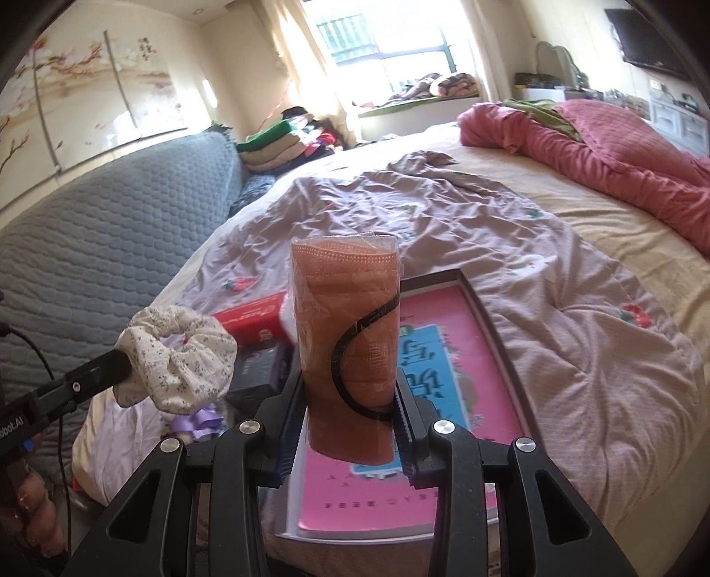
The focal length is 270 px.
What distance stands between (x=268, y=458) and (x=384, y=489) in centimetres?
18.3

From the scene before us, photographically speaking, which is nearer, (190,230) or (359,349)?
(359,349)

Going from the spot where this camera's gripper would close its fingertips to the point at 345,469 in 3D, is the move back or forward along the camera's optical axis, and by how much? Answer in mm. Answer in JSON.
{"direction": "forward", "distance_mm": 97}

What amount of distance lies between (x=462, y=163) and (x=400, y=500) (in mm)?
954

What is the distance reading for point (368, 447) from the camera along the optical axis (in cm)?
10.0

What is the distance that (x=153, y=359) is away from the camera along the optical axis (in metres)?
0.109

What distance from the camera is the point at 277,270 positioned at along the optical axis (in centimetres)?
59.0

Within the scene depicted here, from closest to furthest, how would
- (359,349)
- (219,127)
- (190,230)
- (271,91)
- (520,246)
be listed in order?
(359,349) < (520,246) < (190,230) < (219,127) < (271,91)

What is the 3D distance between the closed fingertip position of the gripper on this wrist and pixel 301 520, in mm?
175

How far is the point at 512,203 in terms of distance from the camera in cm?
48.9

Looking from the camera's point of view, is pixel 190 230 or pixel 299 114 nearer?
pixel 190 230

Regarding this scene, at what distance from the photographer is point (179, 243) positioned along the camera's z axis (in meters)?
0.967

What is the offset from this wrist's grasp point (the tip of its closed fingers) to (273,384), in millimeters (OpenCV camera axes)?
(-82, 48, 143)

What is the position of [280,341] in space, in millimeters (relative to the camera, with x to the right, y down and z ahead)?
(-83, 45, 319)

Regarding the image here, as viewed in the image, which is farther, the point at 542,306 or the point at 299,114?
the point at 299,114

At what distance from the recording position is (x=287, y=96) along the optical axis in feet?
6.986

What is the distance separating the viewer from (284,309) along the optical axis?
33.6 centimetres

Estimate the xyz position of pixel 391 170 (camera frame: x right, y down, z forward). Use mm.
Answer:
(139, -451, 842)

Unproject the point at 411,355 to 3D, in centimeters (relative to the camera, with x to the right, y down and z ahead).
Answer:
(7.1, 5.9, 30.6)

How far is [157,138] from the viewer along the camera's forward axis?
1.118m

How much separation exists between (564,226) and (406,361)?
0.356 metres

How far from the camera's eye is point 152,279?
789mm

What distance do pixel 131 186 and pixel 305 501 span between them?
119.2 centimetres

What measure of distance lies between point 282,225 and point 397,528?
72.9cm

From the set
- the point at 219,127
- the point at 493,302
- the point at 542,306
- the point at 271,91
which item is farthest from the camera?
the point at 271,91

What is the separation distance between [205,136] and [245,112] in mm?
1257

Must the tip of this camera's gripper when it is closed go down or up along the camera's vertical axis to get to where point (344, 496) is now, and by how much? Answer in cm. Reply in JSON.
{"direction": "down", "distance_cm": 13.8}
